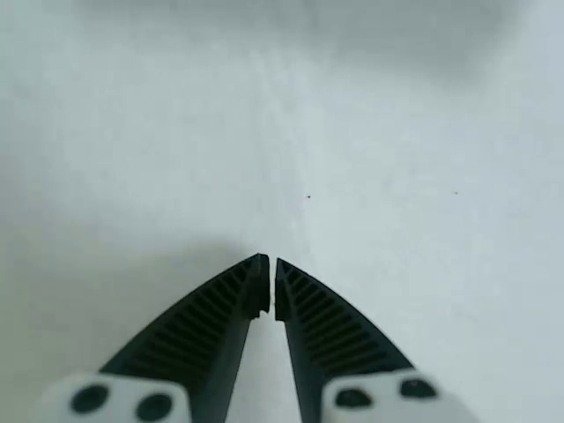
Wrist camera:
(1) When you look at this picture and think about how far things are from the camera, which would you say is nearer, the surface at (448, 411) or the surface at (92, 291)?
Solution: the surface at (448, 411)
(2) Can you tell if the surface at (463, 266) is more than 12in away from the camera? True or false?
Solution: false
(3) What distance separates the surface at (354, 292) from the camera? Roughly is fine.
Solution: ~5in
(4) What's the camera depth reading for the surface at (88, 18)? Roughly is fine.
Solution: ~5in
